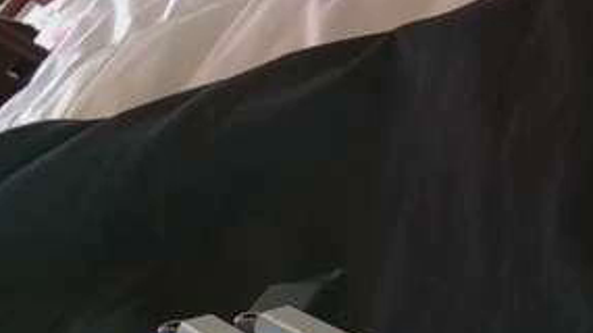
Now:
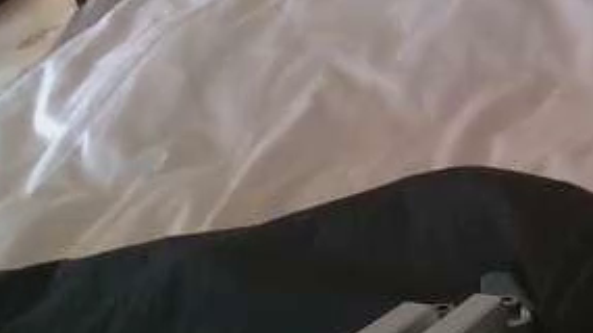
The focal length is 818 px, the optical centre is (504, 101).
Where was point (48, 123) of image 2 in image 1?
out of view
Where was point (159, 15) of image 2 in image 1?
out of view
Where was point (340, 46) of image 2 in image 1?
out of view
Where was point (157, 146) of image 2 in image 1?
out of view
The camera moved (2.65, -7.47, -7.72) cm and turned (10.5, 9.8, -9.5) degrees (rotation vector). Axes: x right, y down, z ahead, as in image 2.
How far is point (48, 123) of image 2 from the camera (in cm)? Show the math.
Same point in image 1: out of view, so can't triangulate
Estimated depth ~ 75.2 cm
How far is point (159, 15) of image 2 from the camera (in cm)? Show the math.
Same point in image 1: out of view, so can't triangulate
Estimated depth ~ 91.8 cm
